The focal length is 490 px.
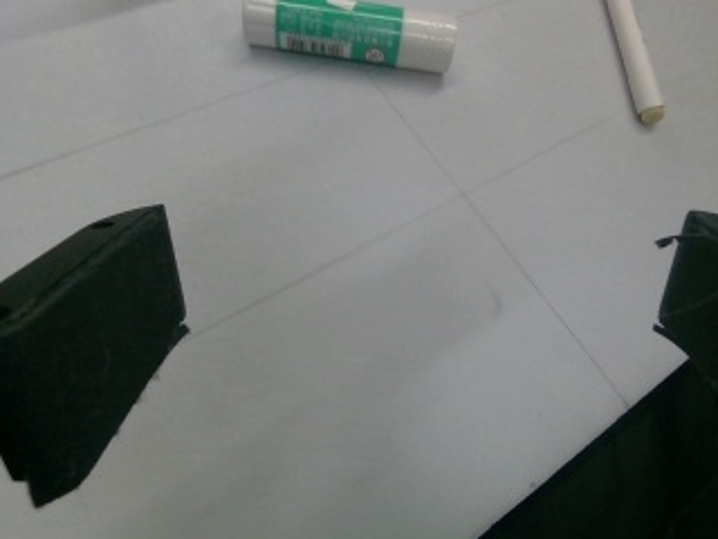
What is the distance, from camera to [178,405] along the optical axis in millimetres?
158

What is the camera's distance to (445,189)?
0.677 ft

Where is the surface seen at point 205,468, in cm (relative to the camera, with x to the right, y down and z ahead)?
(-4.7, 6.1, 15.1)

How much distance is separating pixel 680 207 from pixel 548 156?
6.7 centimetres

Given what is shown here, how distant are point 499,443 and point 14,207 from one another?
0.631 ft

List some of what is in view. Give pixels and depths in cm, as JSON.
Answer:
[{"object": "glue stick", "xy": [351, 34], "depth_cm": 21.7}]

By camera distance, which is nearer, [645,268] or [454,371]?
[454,371]

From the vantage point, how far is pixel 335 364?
169mm

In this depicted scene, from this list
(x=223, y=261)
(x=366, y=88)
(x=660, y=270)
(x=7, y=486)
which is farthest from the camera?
(x=366, y=88)

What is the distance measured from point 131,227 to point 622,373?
0.581 ft

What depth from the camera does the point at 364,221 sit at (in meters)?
0.195

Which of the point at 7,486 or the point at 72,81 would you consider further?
the point at 72,81

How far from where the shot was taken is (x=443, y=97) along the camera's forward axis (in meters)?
0.229

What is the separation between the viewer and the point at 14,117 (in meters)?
0.199

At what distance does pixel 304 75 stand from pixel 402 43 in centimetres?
4.7

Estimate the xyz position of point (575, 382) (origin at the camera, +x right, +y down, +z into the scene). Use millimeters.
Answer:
(81, 42, 177)

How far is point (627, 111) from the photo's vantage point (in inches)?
9.45

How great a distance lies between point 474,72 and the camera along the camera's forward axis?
0.783 ft
